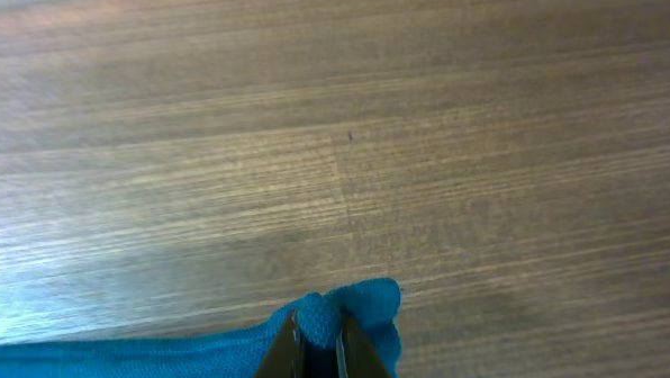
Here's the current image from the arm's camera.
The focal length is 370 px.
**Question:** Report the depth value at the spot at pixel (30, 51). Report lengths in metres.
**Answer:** About 0.222 m

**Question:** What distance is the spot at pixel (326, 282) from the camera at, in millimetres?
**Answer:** About 168 mm

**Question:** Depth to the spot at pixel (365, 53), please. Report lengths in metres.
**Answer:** About 0.222 m

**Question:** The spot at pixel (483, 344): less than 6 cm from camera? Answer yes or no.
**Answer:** No

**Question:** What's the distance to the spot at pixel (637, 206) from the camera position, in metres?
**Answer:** About 0.184 m

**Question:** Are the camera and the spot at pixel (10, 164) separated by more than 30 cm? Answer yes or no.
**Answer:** No

